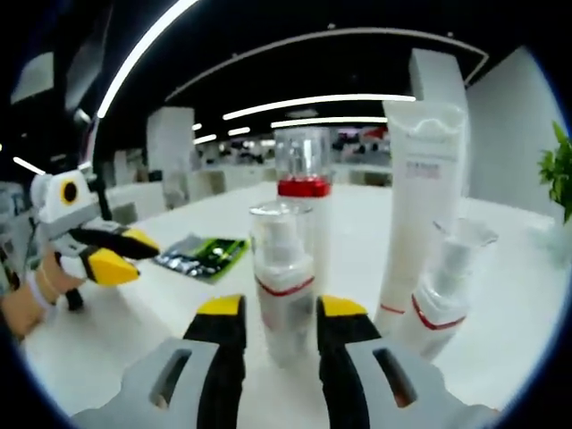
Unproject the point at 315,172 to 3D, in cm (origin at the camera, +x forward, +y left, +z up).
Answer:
(12.4, -2.1, 2.9)

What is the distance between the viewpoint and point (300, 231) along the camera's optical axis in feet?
0.294

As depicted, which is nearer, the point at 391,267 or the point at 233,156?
the point at 391,267

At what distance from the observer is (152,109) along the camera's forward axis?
3.090 meters

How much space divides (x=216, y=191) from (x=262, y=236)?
3.338m

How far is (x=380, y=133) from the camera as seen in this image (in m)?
3.994

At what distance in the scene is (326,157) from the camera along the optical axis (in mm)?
128

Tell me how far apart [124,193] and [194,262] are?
1791 mm

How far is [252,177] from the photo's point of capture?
2.784 metres

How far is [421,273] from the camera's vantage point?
9.9 centimetres

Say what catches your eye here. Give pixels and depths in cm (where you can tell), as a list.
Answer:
- white desk (357,223): 39.4 cm
- small clear-capped bottle (282,281)
- red-collared pump bottle (304,192): 12.5 cm

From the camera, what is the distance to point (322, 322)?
0.080 m

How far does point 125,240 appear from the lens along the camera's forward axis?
0.135 metres

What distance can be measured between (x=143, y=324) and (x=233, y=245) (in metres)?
0.203

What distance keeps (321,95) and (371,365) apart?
465.1 cm

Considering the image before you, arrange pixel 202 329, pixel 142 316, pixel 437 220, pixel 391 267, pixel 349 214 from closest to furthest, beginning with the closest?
1. pixel 202 329
2. pixel 437 220
3. pixel 391 267
4. pixel 142 316
5. pixel 349 214

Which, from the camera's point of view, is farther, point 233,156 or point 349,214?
point 233,156

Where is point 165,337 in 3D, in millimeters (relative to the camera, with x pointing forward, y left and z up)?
(129, 114, -119)
